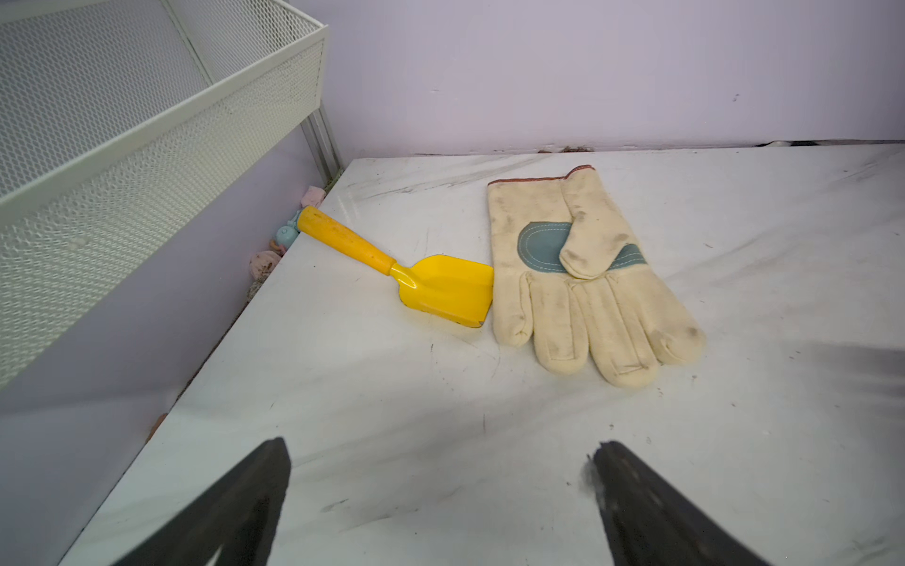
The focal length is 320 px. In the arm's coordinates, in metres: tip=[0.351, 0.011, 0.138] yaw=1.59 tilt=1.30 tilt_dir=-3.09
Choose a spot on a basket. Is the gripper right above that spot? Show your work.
Basket: pixel (165, 67)
Going straight down, the gripper lands at: (473, 546)
Gap right in the picture ~ -0.221 m
Gap up in the picture ~ 0.267 m
Picture right, in the arm's axes = (cos(yaw), sin(yaw)) = (cos(1.59), sin(1.59)) = (-0.019, 1.000)
Picture up, in the arm's axes = (-sin(yaw), cos(yaw)) = (-1.000, -0.019)
Move = gap right * picture right + gap up * picture up = -0.221 * (-0.019, 1.000) + 0.267 * (-1.000, -0.019) = (-0.263, -0.226) m
Target = tip + move = (0.351, 0.011) + (-0.263, -0.226) = (0.088, -0.215) m
Distance to move = sqrt((-0.263)**2 + (-0.226)**2) = 0.347 m
Lined up (within 0.02 m)? 0.347 >= 0.02, so no
